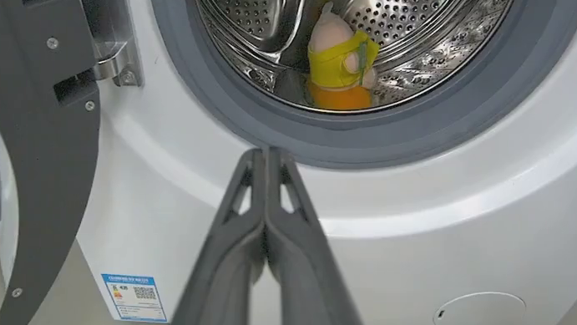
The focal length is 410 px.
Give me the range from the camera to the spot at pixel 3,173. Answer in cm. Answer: 24.5 cm
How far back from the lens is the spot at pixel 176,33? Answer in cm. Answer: 33.2 cm
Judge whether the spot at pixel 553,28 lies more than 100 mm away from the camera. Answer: yes
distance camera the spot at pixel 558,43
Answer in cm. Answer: 32.5 cm
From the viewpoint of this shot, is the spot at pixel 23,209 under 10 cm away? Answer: no
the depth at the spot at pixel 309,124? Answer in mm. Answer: 463 mm
